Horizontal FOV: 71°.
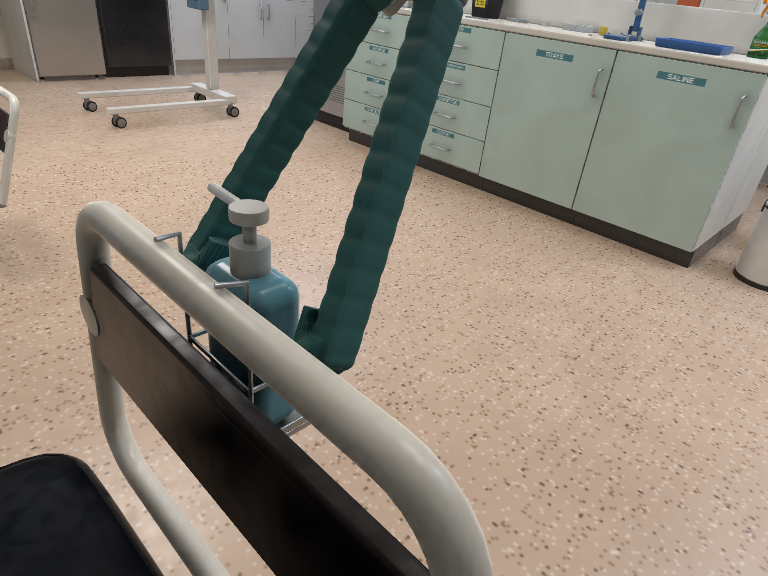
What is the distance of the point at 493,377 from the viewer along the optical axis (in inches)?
65.82

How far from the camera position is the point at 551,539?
1192 millimetres

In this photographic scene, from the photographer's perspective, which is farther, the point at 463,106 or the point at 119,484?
the point at 463,106

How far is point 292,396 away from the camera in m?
0.28

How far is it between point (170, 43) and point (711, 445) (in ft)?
18.10

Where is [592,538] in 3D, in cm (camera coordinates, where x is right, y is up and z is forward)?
(47.0, -56.5, 120.5)

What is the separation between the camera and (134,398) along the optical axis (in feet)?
1.64

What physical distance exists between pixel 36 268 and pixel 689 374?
7.659ft

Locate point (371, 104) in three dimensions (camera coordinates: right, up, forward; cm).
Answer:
(-8.3, 121.8, 354.6)

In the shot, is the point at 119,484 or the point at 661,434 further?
the point at 661,434

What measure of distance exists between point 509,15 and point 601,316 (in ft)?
6.74

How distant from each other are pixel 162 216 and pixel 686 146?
2351 millimetres

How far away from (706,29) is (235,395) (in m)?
2.99

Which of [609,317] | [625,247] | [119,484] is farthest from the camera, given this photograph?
[625,247]

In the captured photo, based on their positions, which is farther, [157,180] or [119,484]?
[157,180]

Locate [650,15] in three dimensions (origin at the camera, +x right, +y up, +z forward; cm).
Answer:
(132.7, 135.7, 265.9)

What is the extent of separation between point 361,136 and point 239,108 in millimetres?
1271

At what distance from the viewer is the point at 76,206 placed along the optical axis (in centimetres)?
246.0

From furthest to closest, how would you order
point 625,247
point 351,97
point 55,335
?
1. point 351,97
2. point 625,247
3. point 55,335

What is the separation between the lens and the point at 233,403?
13.65 inches

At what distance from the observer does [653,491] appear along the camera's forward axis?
1340mm

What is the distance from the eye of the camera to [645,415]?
158.7 cm

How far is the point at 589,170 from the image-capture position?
8.681 ft
